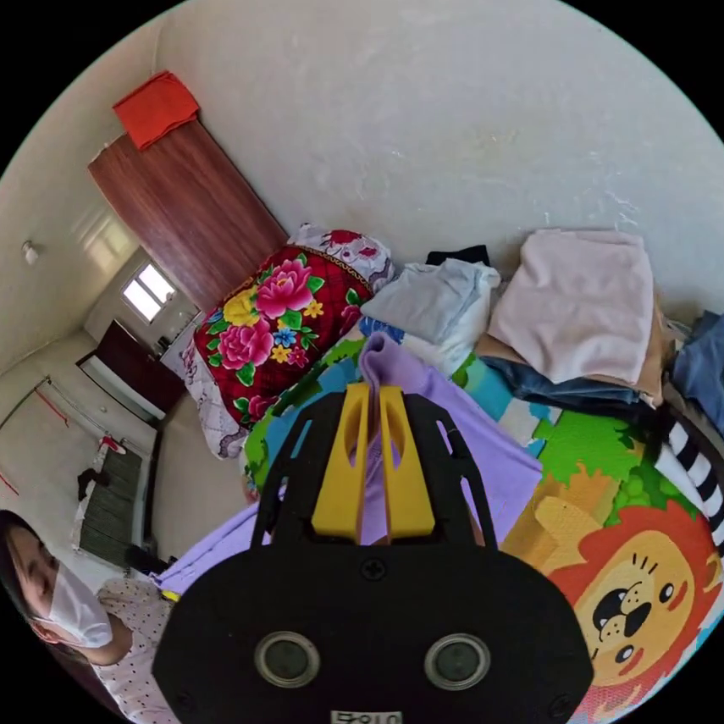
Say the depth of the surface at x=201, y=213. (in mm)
1156

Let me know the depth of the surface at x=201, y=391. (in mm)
913

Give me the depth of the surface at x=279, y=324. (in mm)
933

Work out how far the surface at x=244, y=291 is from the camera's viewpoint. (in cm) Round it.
112

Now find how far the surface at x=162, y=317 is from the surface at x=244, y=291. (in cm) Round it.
440

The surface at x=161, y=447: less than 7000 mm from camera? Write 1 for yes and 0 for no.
1

